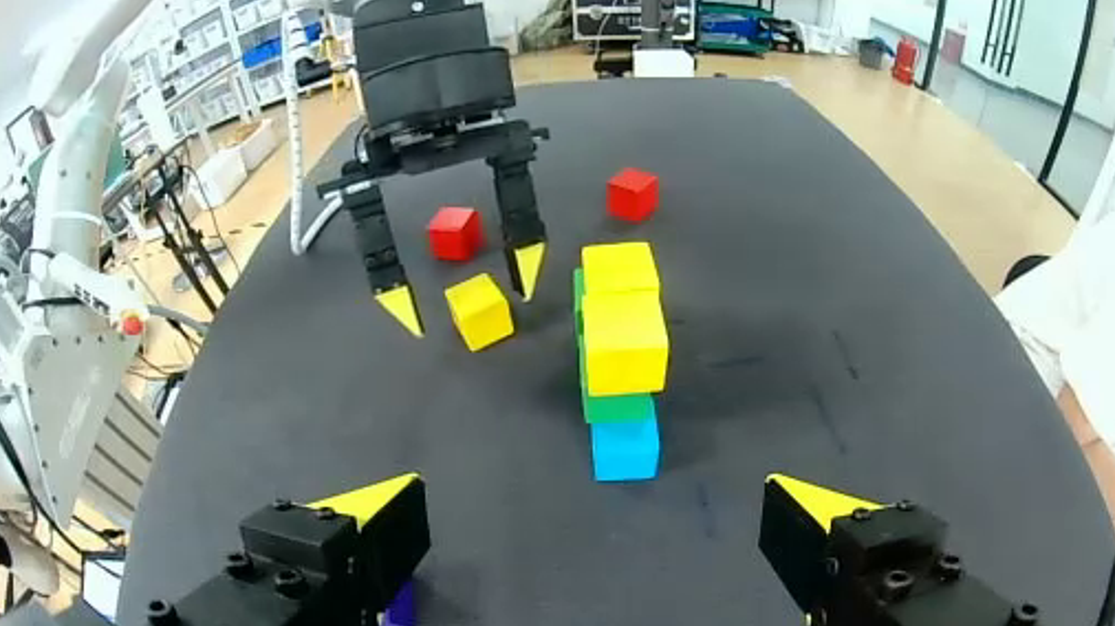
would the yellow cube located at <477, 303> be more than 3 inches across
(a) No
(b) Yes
(a) No
